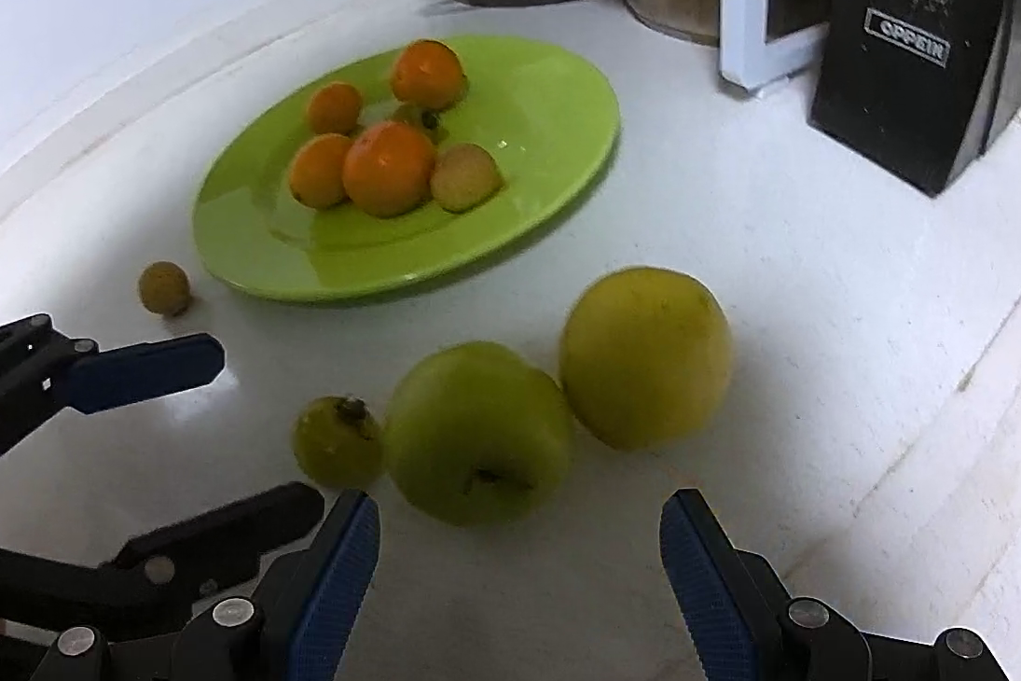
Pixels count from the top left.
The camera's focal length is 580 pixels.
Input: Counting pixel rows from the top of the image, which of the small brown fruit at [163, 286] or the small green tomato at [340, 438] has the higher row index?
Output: the small green tomato
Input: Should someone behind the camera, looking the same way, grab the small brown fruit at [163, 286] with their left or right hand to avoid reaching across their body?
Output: left
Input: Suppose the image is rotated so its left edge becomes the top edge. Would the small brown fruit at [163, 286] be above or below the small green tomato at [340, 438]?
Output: above
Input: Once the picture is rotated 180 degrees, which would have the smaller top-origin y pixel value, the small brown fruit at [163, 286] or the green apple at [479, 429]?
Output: the green apple
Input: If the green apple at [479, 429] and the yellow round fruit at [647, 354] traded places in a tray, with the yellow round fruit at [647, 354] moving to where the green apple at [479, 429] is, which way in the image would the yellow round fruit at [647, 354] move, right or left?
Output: left
